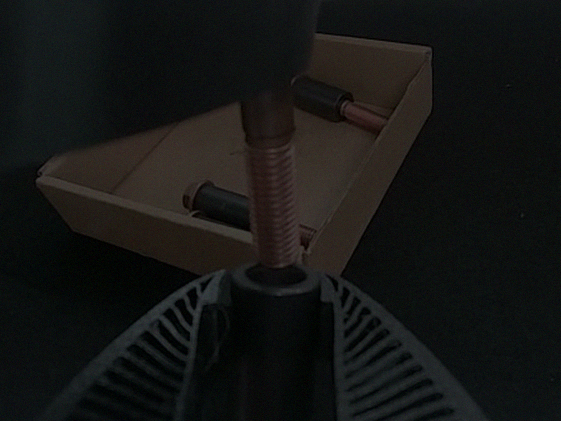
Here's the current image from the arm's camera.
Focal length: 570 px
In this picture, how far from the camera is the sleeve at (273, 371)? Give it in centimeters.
approx. 12.2 cm

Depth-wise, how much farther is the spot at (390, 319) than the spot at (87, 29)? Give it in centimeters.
approx. 4.9 cm

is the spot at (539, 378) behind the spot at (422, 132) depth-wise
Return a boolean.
false

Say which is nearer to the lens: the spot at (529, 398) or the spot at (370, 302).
the spot at (370, 302)

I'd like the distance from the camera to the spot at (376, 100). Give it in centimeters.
approx. 34.1 cm

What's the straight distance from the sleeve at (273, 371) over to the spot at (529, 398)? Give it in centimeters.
approx. 13.1 cm

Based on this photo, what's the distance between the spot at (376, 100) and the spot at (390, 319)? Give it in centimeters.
approx. 24.9 cm

